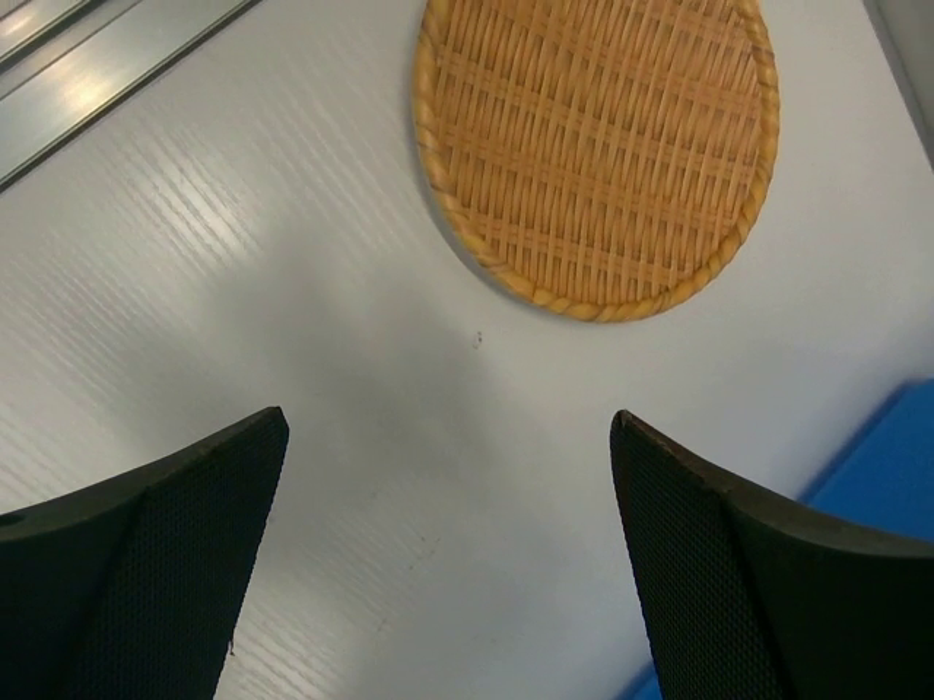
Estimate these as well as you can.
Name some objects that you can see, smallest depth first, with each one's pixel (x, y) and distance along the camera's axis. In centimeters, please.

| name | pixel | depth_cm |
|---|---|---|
| round woven bamboo tray | [603, 161] | 24.9 |
| blue plastic object | [885, 480] | 30.5 |

